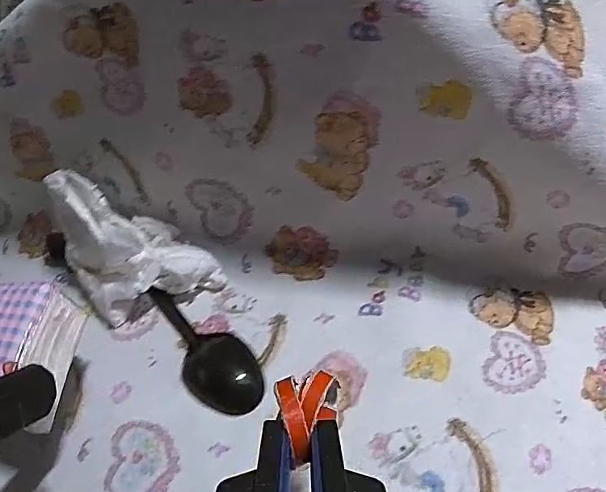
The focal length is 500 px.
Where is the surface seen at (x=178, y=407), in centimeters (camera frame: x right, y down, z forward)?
(-5.0, 6.4, 18.7)

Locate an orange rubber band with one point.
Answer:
(303, 401)

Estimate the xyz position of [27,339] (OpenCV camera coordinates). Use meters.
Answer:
(-0.098, 0.031, 0.155)

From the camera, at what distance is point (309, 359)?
0.640 feet

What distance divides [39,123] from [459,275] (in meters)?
0.21

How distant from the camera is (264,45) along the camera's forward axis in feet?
0.55

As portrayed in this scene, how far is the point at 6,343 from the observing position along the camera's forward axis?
0.15 metres

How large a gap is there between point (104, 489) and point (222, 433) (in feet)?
0.17

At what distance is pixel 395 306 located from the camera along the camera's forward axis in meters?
0.21

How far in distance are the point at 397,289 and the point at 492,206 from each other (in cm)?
5.5

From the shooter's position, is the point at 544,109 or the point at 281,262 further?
the point at 281,262

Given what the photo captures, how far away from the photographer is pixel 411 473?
155mm

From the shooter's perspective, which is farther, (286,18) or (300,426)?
(286,18)

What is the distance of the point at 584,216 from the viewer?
173 mm

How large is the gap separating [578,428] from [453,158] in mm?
111

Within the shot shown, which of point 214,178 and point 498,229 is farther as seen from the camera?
point 214,178

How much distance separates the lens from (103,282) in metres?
0.22

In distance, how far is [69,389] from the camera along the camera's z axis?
199 mm
